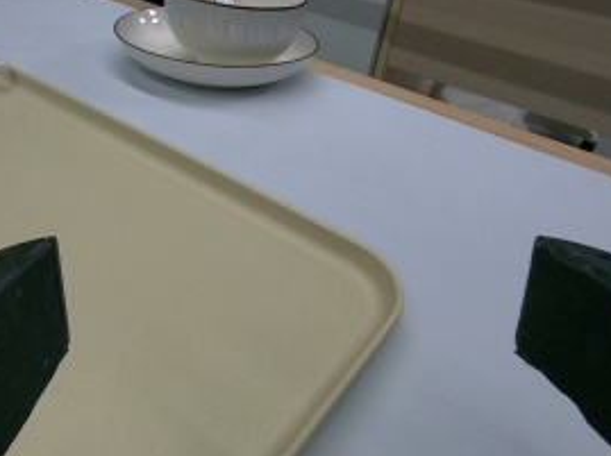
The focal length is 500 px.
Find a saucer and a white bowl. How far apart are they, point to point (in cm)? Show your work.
Saucer: at (141, 28), depth: about 44.8 cm
White bowl: at (241, 32), depth: about 36.8 cm
Difference in the image plane: about 9.9 cm
Depth difference = 44.8 - 36.8 = 8.0 cm
Total distance = sqrt(difference in the image plane^2 + depth difference^2) = sqrt(9.9^2 + 8.0^2) = 12.7 cm
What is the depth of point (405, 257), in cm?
25.5
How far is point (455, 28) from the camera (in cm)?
132.0
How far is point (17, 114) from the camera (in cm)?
33.0
